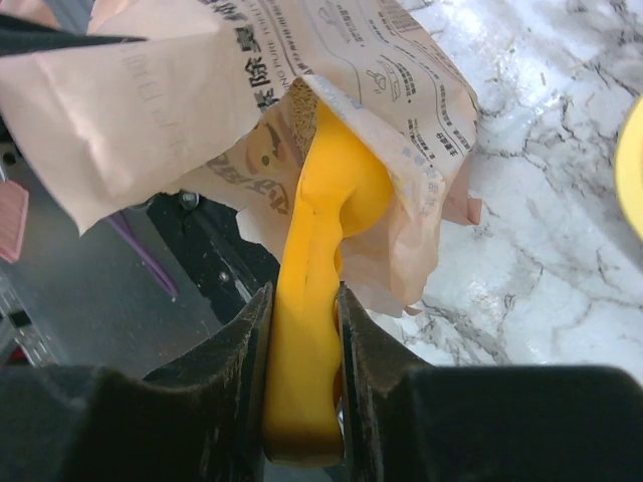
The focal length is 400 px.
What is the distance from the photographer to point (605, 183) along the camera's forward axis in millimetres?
280

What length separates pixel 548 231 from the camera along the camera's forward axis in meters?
0.303

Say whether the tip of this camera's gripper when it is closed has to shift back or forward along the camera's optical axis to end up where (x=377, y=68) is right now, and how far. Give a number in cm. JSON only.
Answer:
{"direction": "forward", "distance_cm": 4.4}

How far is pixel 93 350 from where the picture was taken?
0.620 metres

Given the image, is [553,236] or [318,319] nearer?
[318,319]

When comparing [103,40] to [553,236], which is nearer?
[103,40]

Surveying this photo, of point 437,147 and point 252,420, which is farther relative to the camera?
point 437,147

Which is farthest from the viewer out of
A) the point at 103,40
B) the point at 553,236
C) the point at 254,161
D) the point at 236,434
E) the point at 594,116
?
the point at 553,236

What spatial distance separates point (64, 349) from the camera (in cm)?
66.1

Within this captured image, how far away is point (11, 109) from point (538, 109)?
312 mm

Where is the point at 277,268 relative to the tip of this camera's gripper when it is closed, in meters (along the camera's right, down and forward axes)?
(-0.044, 0.008, 0.278)

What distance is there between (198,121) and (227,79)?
22 mm

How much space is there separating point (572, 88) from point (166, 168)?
28.5cm

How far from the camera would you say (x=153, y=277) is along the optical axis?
1.696 feet

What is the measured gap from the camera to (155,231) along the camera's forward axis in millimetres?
498

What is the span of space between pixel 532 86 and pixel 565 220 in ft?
0.337

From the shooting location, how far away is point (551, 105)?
28.6cm

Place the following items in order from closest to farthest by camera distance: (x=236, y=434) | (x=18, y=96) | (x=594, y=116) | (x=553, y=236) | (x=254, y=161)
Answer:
(x=236, y=434)
(x=18, y=96)
(x=254, y=161)
(x=594, y=116)
(x=553, y=236)

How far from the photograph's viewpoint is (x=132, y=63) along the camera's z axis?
0.127 meters

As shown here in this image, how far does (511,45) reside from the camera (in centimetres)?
29.0

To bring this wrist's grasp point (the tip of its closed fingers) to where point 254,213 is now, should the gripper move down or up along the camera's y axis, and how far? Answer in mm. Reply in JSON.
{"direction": "up", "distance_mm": 34}

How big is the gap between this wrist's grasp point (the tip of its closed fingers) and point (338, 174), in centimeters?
5.4

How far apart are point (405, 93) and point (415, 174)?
0.058 m

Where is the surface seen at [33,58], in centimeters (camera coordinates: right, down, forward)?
(-8.5, -5.4, 11.4)

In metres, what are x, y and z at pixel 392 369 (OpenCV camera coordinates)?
(0.013, 0.024, 0.074)

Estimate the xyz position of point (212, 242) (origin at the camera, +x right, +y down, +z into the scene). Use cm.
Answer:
(-13.0, -0.1, 45.9)

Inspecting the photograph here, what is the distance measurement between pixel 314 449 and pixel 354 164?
11.4 centimetres
